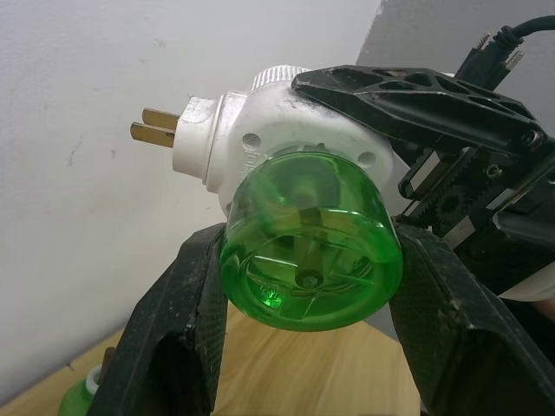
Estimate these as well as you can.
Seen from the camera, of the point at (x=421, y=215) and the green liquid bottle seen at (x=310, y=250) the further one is the point at (x=421, y=215).
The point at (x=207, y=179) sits 10.4 cm from the camera.
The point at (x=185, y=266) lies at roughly 7.2 cm from the camera.
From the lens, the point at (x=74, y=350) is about 27.8 cm away.
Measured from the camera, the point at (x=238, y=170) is 10.0 cm away.
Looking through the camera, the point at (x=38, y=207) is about 19.8 cm away.
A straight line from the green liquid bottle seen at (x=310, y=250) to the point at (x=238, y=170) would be 3.8 cm long.
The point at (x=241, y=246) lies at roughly 7.3 cm from the camera.
